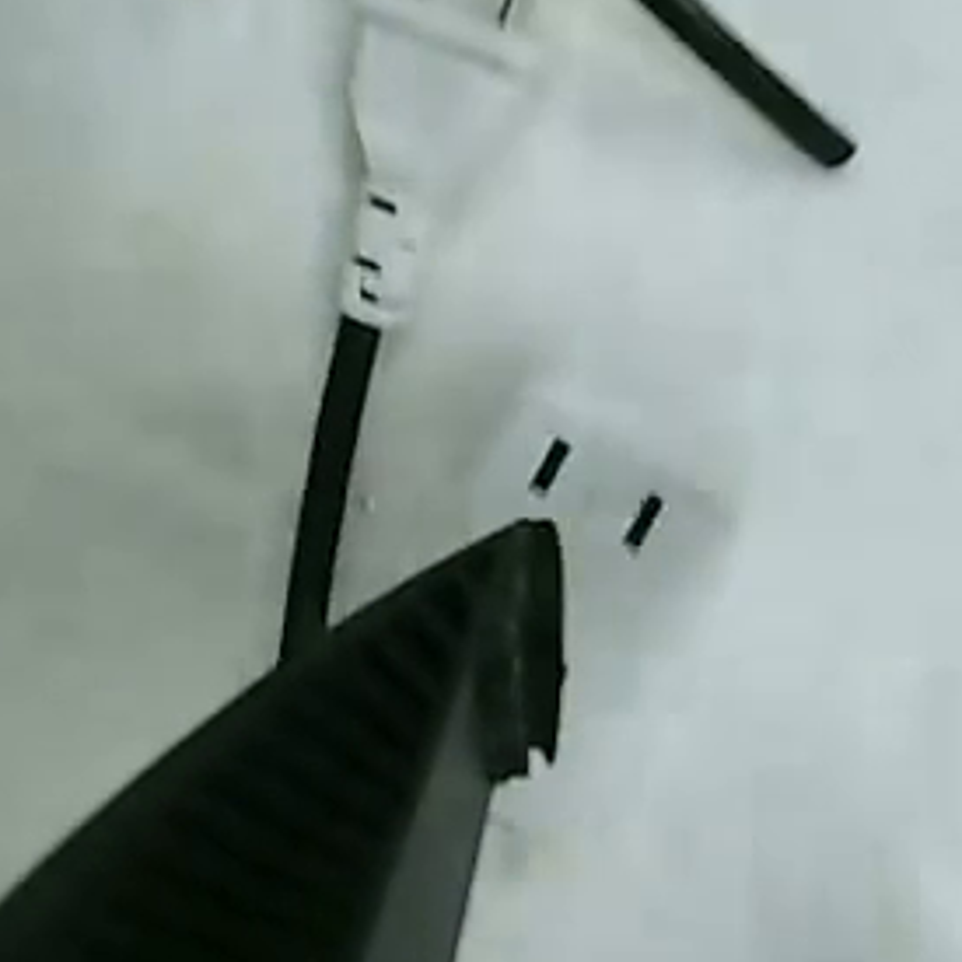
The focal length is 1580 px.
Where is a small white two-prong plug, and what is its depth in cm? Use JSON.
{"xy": [442, 78], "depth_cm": 17.9}
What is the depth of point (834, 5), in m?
0.181
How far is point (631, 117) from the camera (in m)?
0.186
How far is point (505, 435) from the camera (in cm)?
19.1
